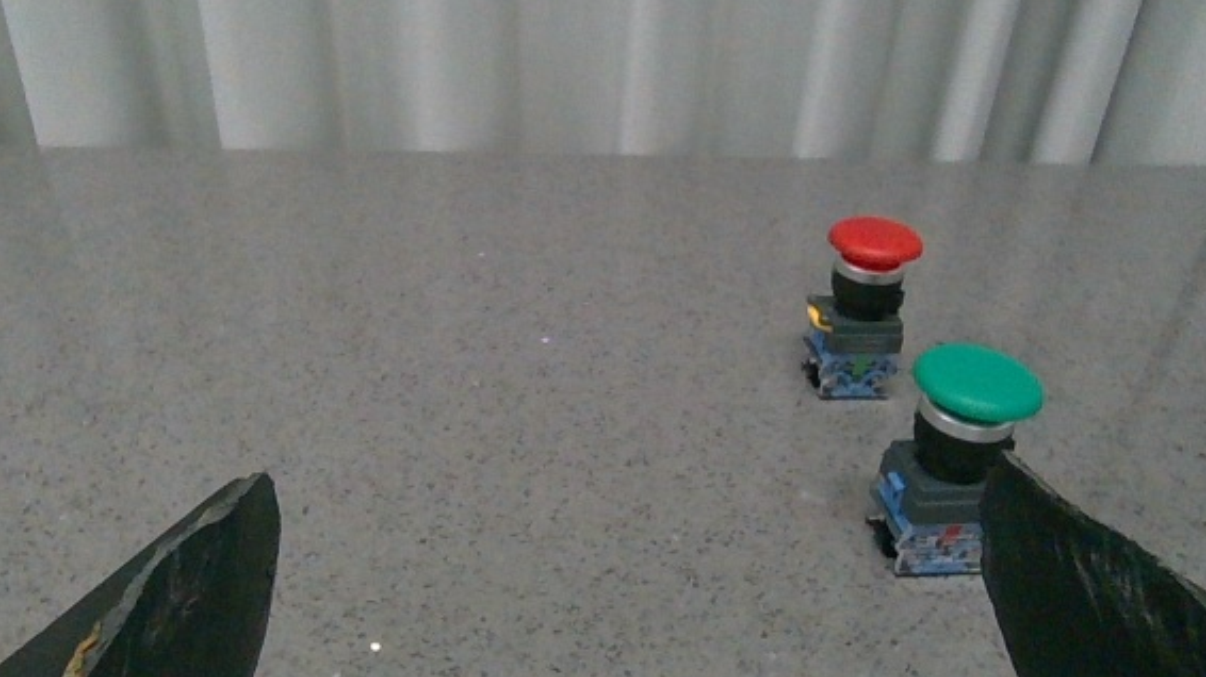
Does the red-capped button @ [874, 243] fit in 5 cm of space side to side? True or false? true
the green button @ [974, 382] vs the red-capped button @ [874, 243], which is further away
Answer in a sentence. Between the green button @ [974, 382] and the red-capped button @ [874, 243], the greater distance from the camera belongs to the red-capped button.
Measure how far the red-capped button @ [874, 243] and the green button @ [974, 382] are from each other. (Unit: centimeters) Answer in a sentence. The direct distance between the red-capped button @ [874, 243] and the green button @ [974, 382] works out to 10.0 cm.
